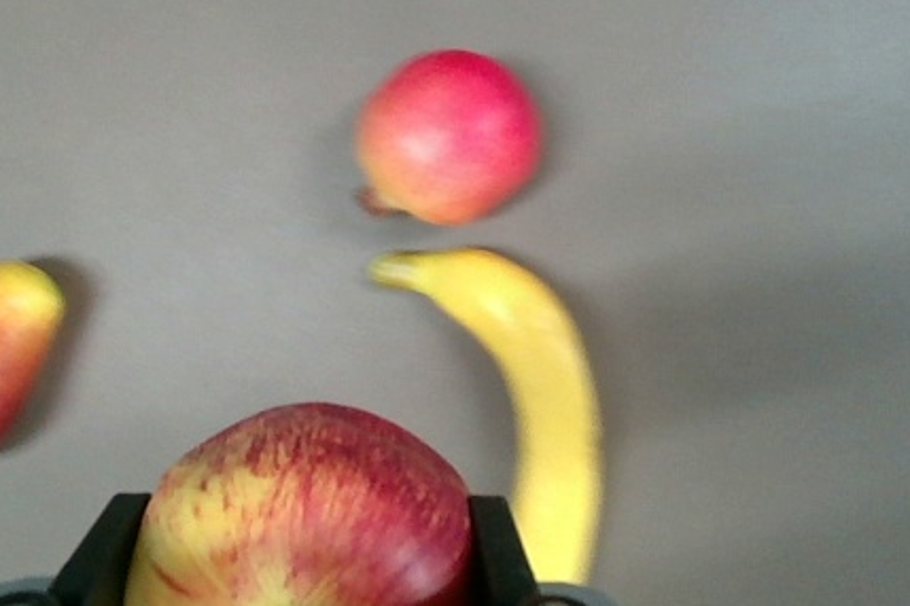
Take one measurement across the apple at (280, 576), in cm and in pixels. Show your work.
Real size: about 5.7 cm
Opposite edges: (128, 576), (469, 576)
Size in the image = 469 - 128 = 341 px
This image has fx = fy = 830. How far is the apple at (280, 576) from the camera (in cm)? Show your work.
Depth = focal length * real size / size in the image = 830 * 5.7 / 341 = 13.9 cm
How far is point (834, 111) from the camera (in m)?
0.377
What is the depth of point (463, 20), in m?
0.401
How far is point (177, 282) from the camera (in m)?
0.425
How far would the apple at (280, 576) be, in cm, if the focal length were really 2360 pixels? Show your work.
Depth = focal length * real size / size in the image = 2360 * 5.7 / 341 = 39.4 cm
